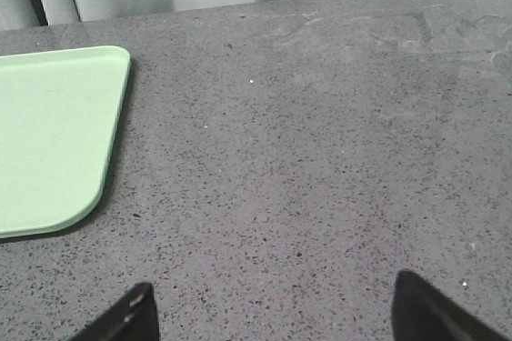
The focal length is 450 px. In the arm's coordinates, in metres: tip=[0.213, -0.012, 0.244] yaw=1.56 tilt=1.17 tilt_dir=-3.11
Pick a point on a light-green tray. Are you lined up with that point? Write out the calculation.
Light-green tray: at (35, 135)
Spot straight below the gripper: below the picture
Error right in the picture ≈ -0.228 m
Error up in the picture ≈ 0.263 m
Picture right, in the arm's axes = (cos(yaw), sin(yaw)) = (cos(1.56), sin(1.56)) = (0.011, 1.000)
Picture up, in the arm's axes = (-sin(yaw), cos(yaw)) = (-1.000, 0.011)
Move = error right × picture right + error up × picture up = -0.228 × (0.011, 1.000) + 0.263 × (-1.000, 0.011) = (-0.266, -0.225) m
Goal = tip + move = (0.213, -0.012) + (-0.266, -0.225) = (-0.053, -0.237) m
Distance to move = √((-0.266)² + (-0.225)²) = 0.348 m
Lined up (within 0.02 m)? 0.348 ≥ 0.02, so no
